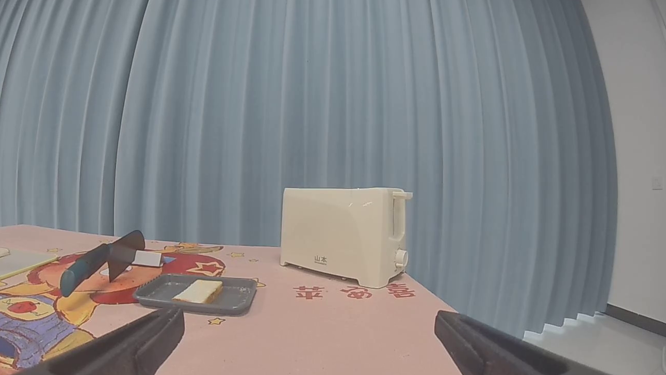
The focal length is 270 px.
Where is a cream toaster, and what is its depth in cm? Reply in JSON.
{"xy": [340, 232], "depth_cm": 44.8}
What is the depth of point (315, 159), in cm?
122.7
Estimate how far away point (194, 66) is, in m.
1.236
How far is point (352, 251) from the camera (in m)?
0.432
